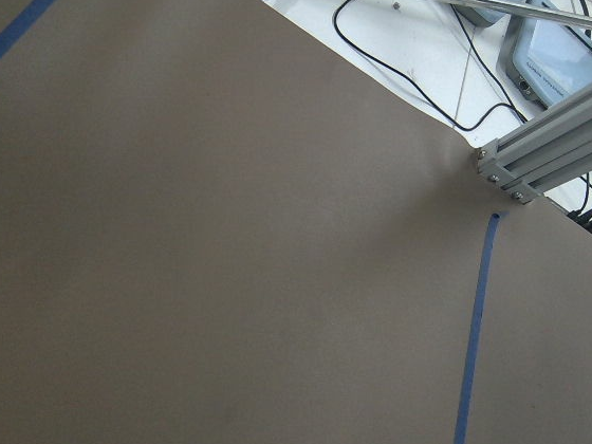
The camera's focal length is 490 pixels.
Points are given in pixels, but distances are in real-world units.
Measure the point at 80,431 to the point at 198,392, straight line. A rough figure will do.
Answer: 65 mm.
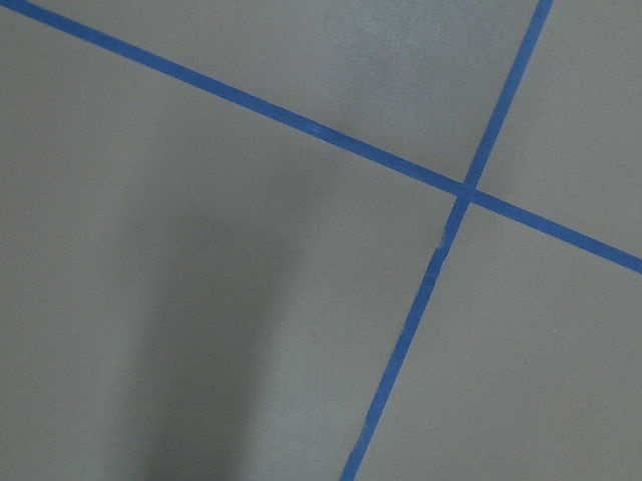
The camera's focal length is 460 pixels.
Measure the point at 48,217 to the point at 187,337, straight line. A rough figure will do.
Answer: 132 mm.
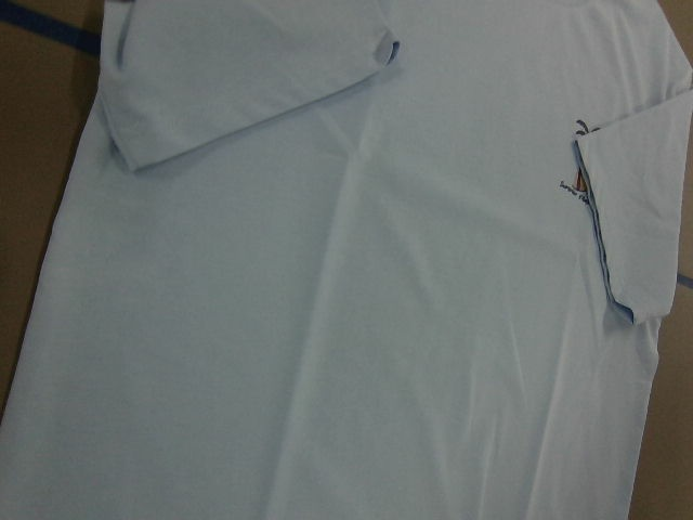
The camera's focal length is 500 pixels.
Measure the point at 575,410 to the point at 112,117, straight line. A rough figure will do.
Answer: 408 mm.
